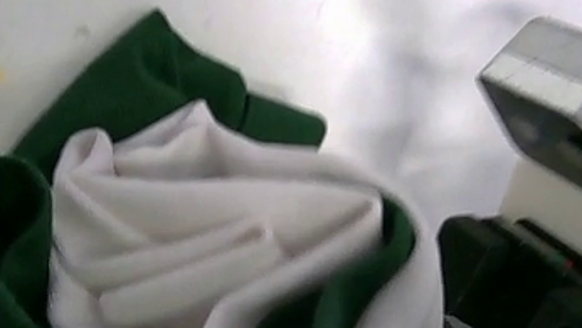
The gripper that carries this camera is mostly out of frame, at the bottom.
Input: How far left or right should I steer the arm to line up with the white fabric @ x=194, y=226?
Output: 0.008 m left, more or less.
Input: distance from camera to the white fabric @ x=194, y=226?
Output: About 0.118 m from the camera.
